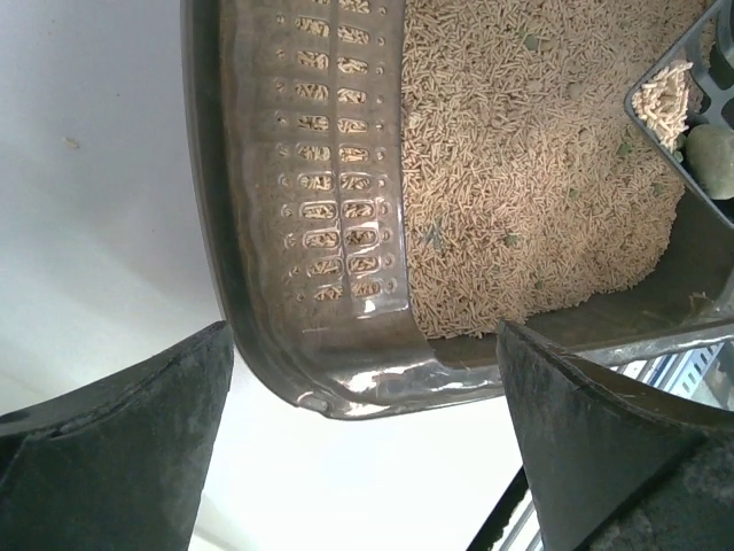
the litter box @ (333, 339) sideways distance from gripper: Left by 0.01 metres.
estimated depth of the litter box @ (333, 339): 0.16 metres.
